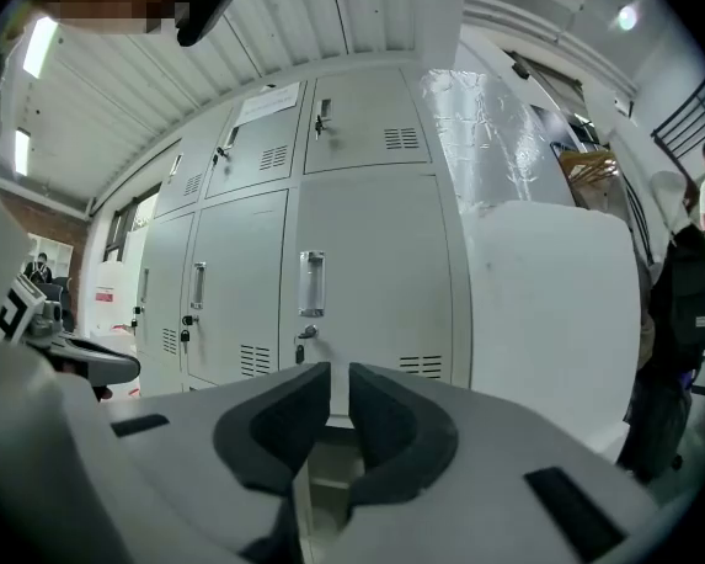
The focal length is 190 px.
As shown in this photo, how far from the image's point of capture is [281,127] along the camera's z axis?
376 mm

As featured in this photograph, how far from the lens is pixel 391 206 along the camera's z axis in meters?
0.305

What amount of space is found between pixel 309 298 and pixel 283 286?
0.223ft

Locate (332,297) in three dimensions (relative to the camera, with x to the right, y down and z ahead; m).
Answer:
(-0.031, 0.025, 0.292)

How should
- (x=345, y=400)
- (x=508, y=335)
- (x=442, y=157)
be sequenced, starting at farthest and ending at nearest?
1. (x=442, y=157)
2. (x=345, y=400)
3. (x=508, y=335)

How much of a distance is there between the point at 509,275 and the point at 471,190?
176mm

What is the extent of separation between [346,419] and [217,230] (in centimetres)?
47.2

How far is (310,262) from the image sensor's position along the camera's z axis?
295mm

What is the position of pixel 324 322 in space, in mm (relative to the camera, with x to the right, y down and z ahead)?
(-44, 63, 285)

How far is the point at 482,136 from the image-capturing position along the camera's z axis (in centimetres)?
32.6

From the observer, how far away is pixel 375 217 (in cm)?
30.5

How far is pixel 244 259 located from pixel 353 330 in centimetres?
25.8

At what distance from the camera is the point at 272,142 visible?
1.219 ft

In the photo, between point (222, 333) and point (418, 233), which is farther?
point (222, 333)

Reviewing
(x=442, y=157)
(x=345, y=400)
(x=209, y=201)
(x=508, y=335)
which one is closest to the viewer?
(x=508, y=335)

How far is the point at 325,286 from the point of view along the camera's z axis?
0.967 ft

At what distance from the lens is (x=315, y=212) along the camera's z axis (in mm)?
328

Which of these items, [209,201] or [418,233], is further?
[209,201]

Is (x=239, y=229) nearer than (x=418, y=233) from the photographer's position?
No

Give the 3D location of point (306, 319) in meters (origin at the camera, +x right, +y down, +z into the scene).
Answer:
(-0.071, 0.060, 0.285)

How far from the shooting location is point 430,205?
29.9 centimetres

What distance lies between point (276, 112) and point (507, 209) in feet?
2.012

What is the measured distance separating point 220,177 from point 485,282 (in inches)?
24.58
